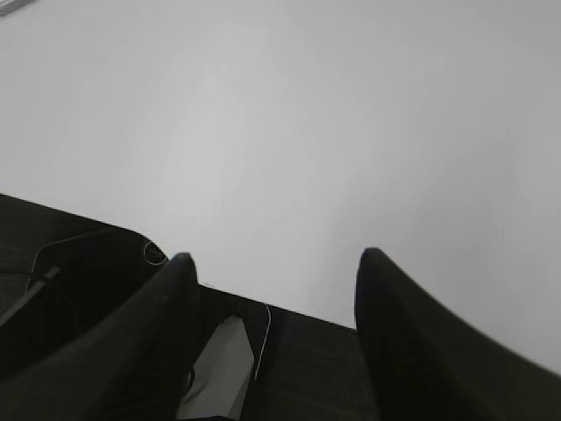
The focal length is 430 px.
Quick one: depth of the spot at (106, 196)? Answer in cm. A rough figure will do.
31 centimeters
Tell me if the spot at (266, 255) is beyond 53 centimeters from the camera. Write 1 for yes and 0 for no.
0
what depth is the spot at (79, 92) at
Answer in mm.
314 millimeters
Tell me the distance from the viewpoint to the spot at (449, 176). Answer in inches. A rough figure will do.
12 inches
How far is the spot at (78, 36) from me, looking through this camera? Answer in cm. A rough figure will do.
31 centimeters
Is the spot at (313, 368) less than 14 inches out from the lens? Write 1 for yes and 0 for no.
0
